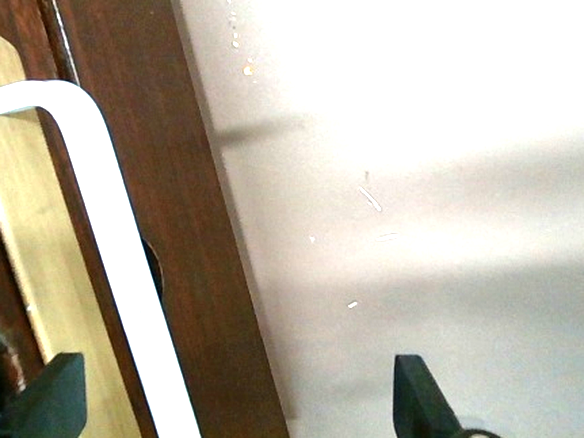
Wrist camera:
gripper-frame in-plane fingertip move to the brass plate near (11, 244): 7 cm to the left, then 4 cm up.
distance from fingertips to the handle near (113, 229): 6 cm.
